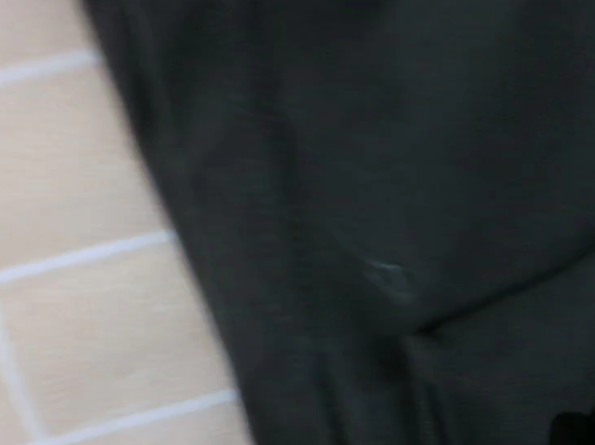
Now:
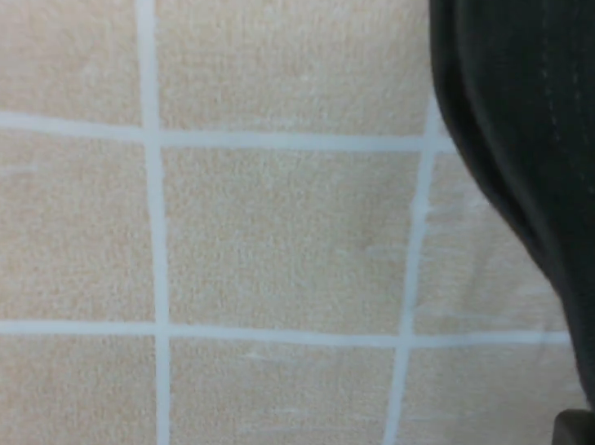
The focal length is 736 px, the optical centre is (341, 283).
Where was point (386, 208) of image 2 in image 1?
[234, 441]
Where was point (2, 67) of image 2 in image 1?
out of view
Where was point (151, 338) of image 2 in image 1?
out of view
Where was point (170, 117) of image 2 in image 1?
[45, 429]
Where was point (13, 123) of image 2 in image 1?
out of view
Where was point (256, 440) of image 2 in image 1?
out of view
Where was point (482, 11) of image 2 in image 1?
[238, 292]
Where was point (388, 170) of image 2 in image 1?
[224, 414]
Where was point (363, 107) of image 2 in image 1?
[184, 378]
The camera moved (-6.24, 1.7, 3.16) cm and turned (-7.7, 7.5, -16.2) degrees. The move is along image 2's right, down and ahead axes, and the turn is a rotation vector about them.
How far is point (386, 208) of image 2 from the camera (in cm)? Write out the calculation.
In image 1: (234, 441)
Lens distortion: small
Corrected for the turn = (234, 441) rotated by (7.7, -7.5, 16.2) degrees = (110, 294)
Disparity in x = 110 - 386 = -276 px
Pixels from centre = 110 - 341 = -231 px
Depth = (focal length * move right - pixels from centre * move ahead) / disparity = (736 * (-6.24) - (-231) * 3.16) / (-276) = (-4592.64 - (-729.96)) / (-276) = -3862.68 / (-276) = 14.0 cm
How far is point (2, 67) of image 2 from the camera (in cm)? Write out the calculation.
In image 1: out of view, so can't triangulate
Estimated depth: about 12.1 cm
